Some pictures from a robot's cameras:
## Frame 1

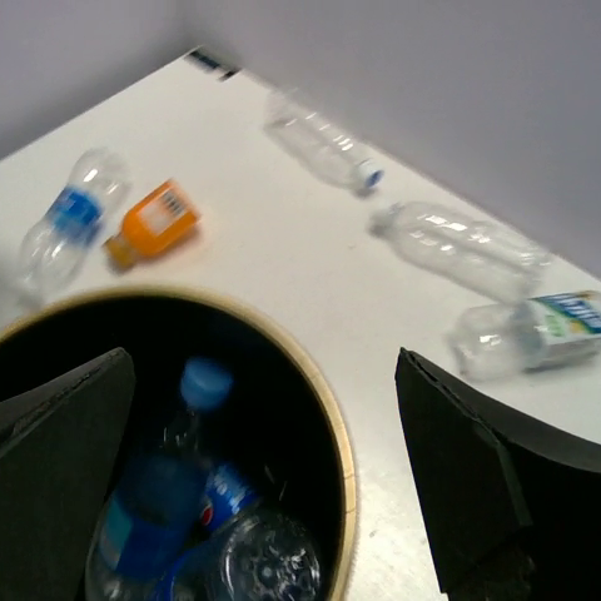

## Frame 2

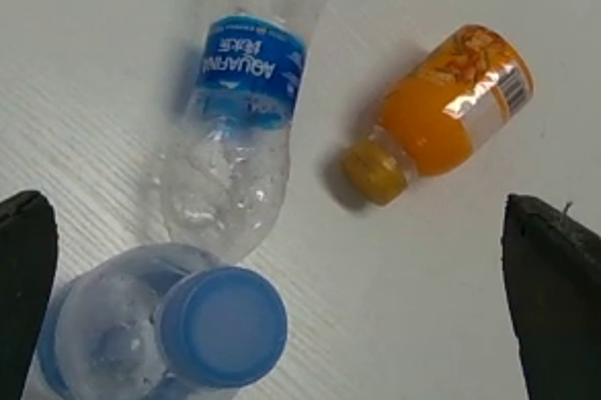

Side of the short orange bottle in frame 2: right.
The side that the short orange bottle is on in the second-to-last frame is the left.
